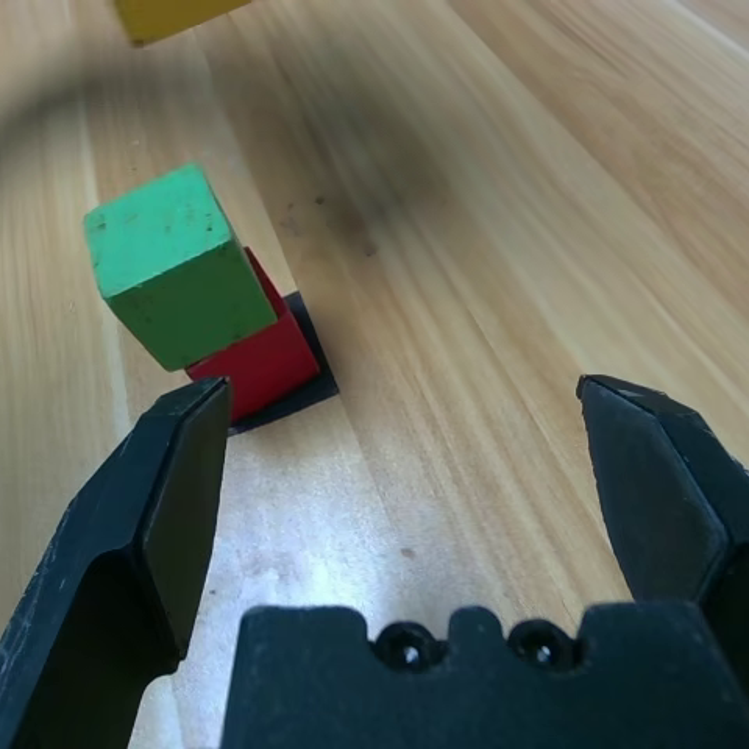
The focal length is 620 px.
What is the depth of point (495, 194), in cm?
26.8
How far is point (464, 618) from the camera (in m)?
0.06
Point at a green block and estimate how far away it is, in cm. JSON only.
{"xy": [173, 273], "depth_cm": 17.7}
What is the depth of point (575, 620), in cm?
17.4
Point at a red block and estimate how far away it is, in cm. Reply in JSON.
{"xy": [272, 362], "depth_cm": 22.1}
